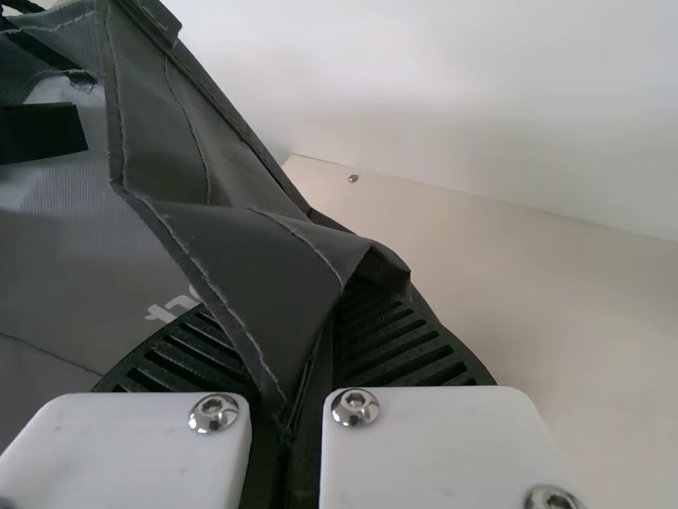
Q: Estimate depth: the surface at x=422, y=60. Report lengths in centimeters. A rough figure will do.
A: 37 centimeters.
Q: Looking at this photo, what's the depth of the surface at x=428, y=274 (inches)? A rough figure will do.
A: 19 inches.
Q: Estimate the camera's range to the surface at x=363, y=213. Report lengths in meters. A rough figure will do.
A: 0.57 meters.
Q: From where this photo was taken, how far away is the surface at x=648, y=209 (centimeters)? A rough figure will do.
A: 36 centimeters.
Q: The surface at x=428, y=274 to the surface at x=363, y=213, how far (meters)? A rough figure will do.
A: 0.14 meters.
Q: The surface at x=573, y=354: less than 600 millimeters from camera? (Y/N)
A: Y.
